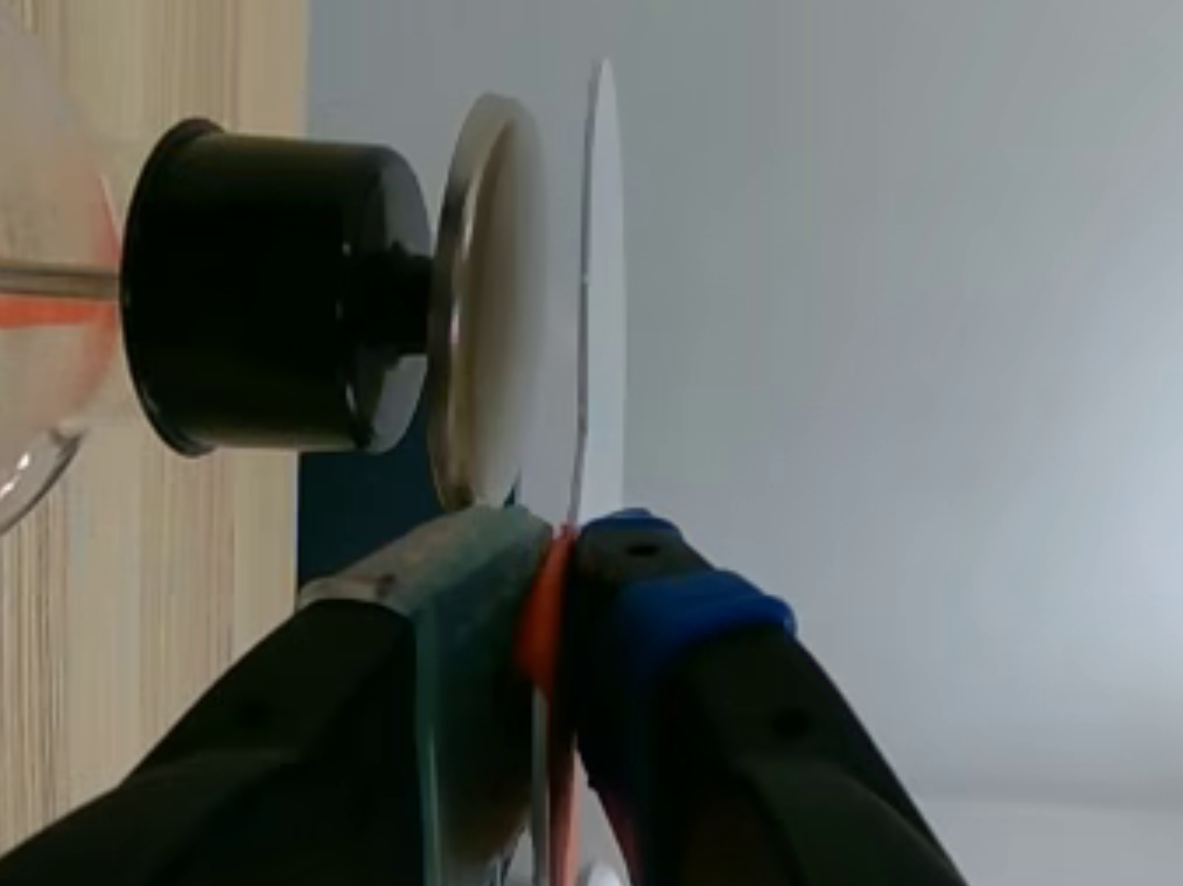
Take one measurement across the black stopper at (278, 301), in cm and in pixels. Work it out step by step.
Real span ≈ 3.5 cm
Edge pixels: (278, 138), (278, 446)
Apparent span = 446 - 138 = 308 px
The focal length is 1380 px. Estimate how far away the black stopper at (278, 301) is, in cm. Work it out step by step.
Depth = focal length · real span / apparent span = 1380 · 3.5 / 308 = 15.7 cm
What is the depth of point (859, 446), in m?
1.658
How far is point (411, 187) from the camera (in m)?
0.163
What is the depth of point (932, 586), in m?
1.943
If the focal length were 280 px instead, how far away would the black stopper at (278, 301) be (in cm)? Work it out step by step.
Depth = focal length · real span / apparent span = 280 · 3.5 / 308 = 3.2 cm
